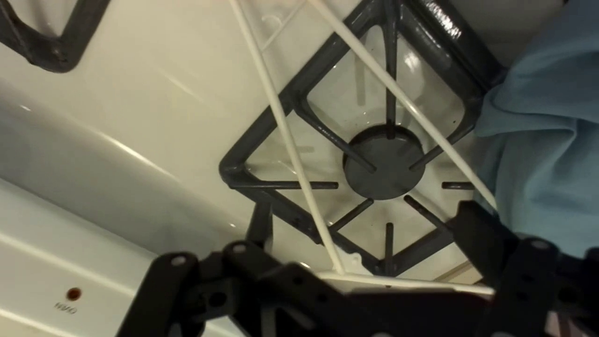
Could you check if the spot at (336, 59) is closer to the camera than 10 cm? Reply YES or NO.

NO.

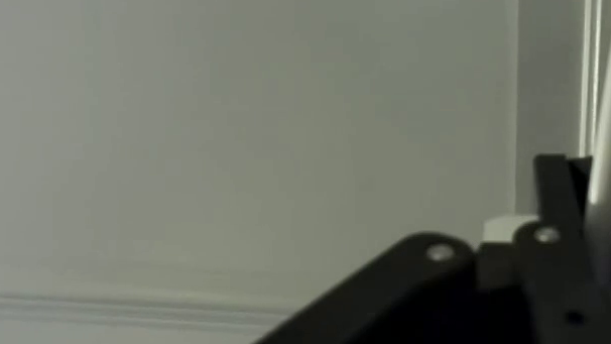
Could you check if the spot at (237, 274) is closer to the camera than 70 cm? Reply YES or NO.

YES.

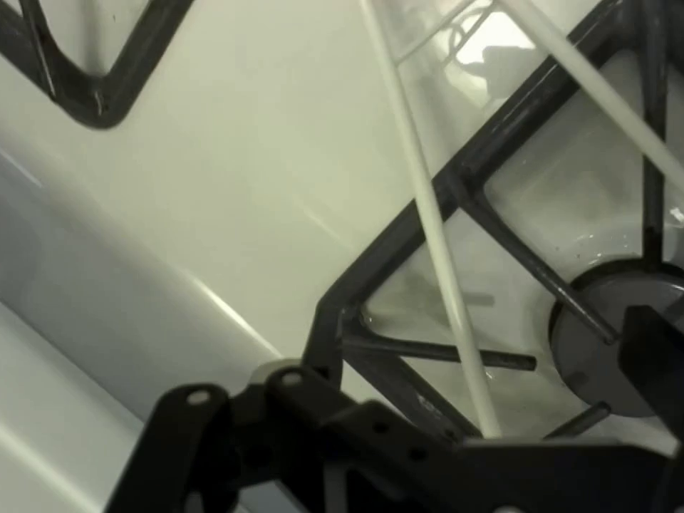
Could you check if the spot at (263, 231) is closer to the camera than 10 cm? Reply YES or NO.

NO.

